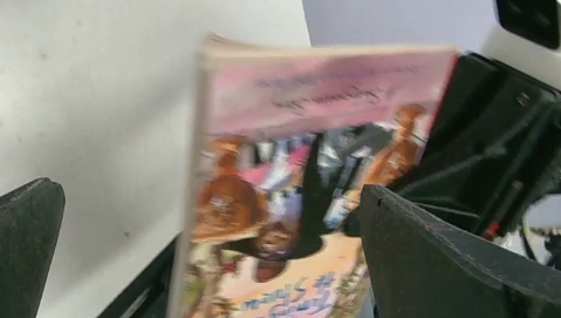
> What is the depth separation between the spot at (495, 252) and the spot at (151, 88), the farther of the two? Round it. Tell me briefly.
34 cm.
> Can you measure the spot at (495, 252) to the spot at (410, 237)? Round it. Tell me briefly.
Approximately 2 cm.
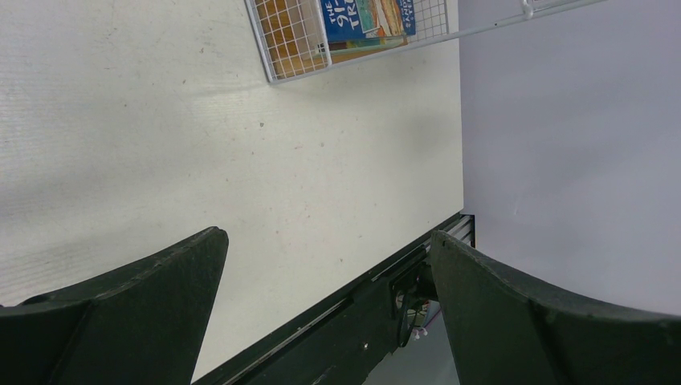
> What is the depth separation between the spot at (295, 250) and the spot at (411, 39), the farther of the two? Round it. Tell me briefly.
17 cm.
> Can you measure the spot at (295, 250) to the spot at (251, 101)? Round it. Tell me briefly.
Approximately 17 cm.
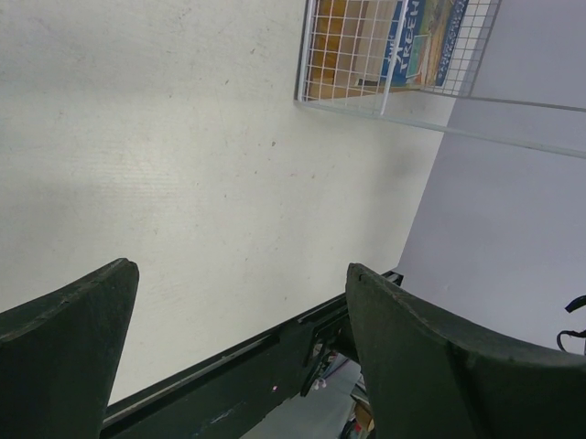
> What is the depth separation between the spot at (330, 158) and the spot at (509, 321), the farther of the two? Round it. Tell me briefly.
36 cm.
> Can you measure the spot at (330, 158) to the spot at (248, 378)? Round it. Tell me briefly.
Approximately 28 cm.
